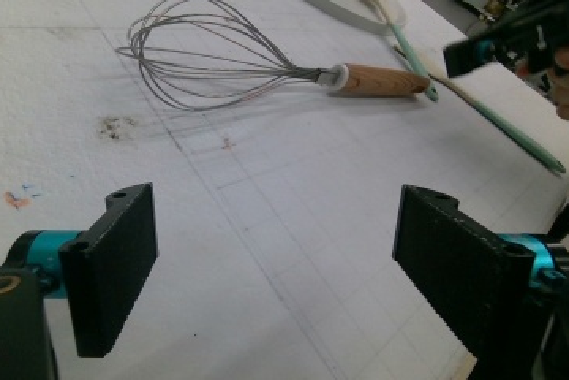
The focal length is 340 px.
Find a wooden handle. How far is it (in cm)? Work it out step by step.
Position in the image: (367, 79)
Edge pixels: (380, 96), (381, 69)
Apparent size = √((381 - 380)² + (96 - 69)²) = 27 px
Actual size ≈ 2.1 cm
Distance from the camera = focal length · actual size / apparent size = 340 · 2.1 / 27 = 26.4 cm
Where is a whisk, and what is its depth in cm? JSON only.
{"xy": [199, 81], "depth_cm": 20.8}
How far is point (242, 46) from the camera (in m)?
0.254
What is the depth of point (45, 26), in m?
0.184
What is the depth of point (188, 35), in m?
0.234
